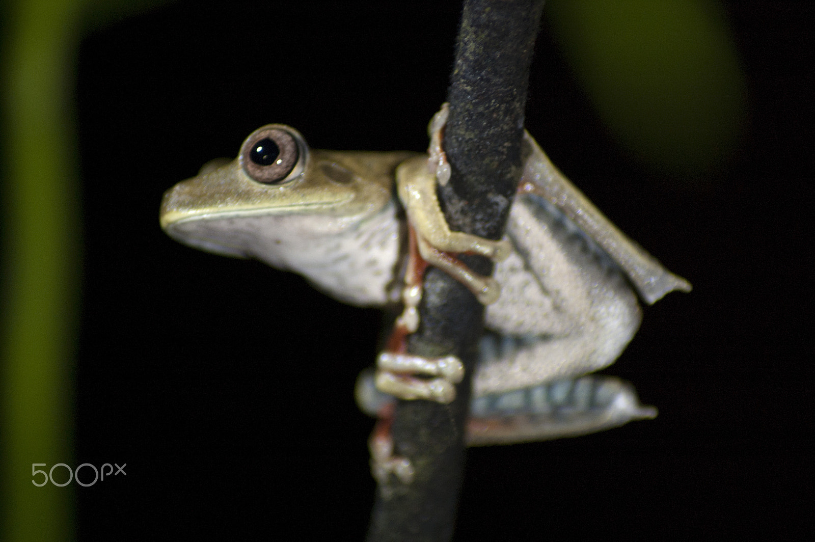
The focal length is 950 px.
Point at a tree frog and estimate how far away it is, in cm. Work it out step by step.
Pixel: (376, 268)
Edge pixels: (200, 170), (653, 411)
Apparent span = √((653 − 200)² + (411 − 170)²) = 513 px
Real span ≈ 4.9 cm
Distance from the camera = focal length × real span ÷ apparent span = 950 × 4.9 ÷ 513 = 9.1 cm
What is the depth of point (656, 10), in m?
0.115
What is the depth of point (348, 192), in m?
0.087
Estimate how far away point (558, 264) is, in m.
0.092
